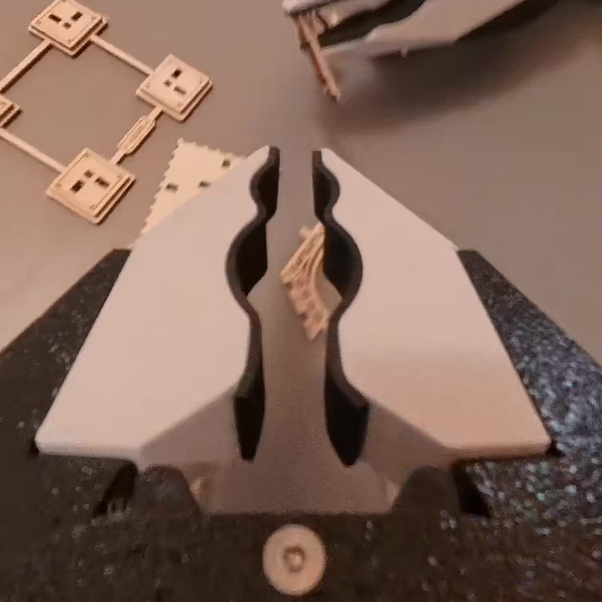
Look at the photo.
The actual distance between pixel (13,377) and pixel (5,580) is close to 2.9 cm.
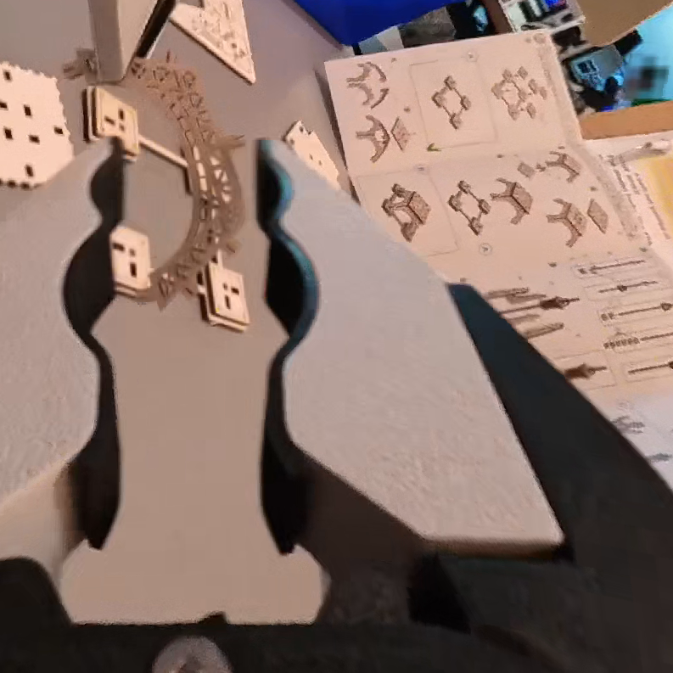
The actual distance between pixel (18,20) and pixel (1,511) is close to 22.0 cm.
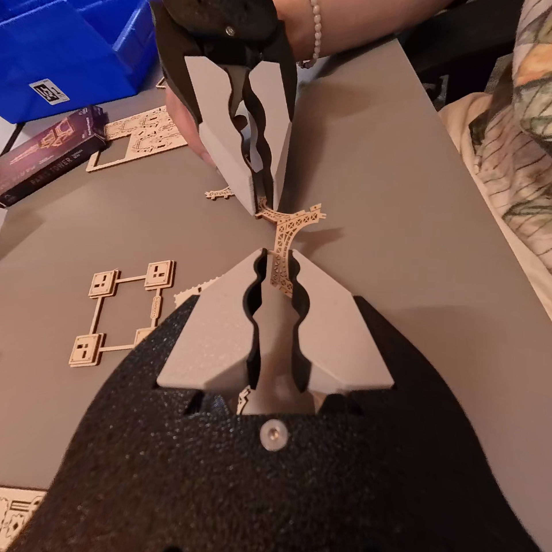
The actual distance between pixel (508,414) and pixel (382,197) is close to 15.6 cm.
